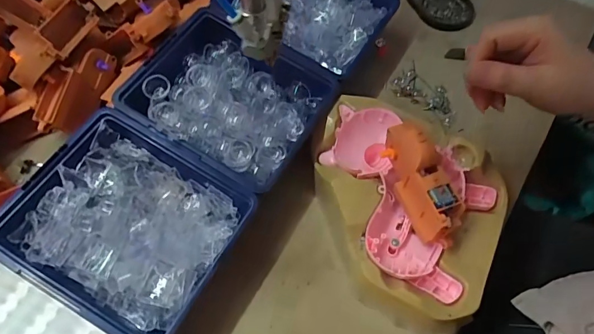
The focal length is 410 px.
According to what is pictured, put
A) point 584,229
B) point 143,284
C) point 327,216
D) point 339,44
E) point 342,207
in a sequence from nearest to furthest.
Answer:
point 143,284 < point 342,207 < point 327,216 < point 339,44 < point 584,229

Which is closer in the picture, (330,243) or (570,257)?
(330,243)

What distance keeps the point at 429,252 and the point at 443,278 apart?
0.024 m

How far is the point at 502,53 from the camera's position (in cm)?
28.8

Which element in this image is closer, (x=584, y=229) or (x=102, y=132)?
(x=102, y=132)

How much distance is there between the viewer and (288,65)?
0.409 metres

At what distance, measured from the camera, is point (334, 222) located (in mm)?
379

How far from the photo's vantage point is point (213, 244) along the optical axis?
0.330 metres

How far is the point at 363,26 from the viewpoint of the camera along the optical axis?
1.462 feet

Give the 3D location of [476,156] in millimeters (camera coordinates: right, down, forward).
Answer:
(160, -9, 367)

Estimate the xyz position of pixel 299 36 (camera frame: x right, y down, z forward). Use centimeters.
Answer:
(0.3, -14.0, 44.5)

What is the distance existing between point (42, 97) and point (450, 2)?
47.0cm

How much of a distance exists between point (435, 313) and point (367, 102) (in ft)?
0.648

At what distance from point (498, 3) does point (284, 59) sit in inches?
14.52

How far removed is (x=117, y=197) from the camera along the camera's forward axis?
0.348 m

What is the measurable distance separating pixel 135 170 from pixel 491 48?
29.8cm

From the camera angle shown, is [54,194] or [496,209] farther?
[496,209]

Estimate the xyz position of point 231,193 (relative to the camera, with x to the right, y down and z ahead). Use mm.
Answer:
(-55, 22, 346)

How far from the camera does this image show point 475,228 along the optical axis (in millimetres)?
355

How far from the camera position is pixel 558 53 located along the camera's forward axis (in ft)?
0.935

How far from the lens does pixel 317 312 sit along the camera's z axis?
1.151 feet

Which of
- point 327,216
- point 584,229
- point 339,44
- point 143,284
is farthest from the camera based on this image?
point 584,229

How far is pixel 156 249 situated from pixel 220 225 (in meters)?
0.053
